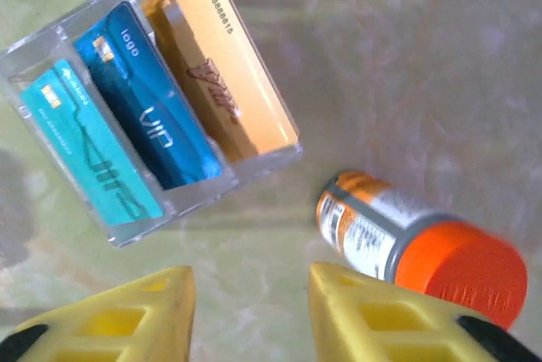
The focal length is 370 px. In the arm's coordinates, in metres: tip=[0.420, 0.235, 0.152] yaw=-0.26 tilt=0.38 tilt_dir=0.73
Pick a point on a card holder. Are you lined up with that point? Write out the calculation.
Card holder: at (94, 83)
Spot straight below the gripper: (210, 192)
Gap right in the image ≈ -0.052 m
Gap up in the image ≈ 0.054 m
Image right, in the arm's axes = (cos(yaw), sin(yaw)) = (cos(-0.26), sin(-0.26)) = (0.966, -0.257)
Image up, in the arm's axes = (-sin(yaw), cos(yaw)) = (0.257, 0.966)
Move = gap right × image right + gap up × image up = -0.052 × (0.966, -0.257) + 0.054 × (0.257, 0.966) = (-0.036, 0.066) m
Goal = tip + move = (0.420, 0.235) + (-0.036, 0.066) = (0.384, 0.301) m
Distance to move = √((-0.036)² + 0.066²) = 0.075 m
Lined up (within 0.02 m)? 0.075 ≥ 0.02, so no
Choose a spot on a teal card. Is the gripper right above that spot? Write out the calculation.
Teal card: at (64, 112)
Spot straight below the gripper: (210, 192)
Gap right in the image ≈ -0.066 m
Gap up in the image ≈ 0.040 m
Image right, in the arm's axes = (cos(yaw), sin(yaw)) = (cos(-0.26), sin(-0.26)) = (0.966, -0.257)
Image up, in the arm's axes = (-sin(yaw), cos(yaw)) = (0.257, 0.966)
Move = gap right × image right + gap up × image up = -0.066 × (0.966, -0.257) + 0.040 × (0.257, 0.966) = (-0.053, 0.056) m
Goal = tip + move = (0.420, 0.235) + (-0.053, 0.056) = (0.367, 0.291) m
Distance to move = √((-0.053)² + 0.056²) = 0.077 m
Lined up (within 0.02 m)? 0.077 ≥ 0.02, so no
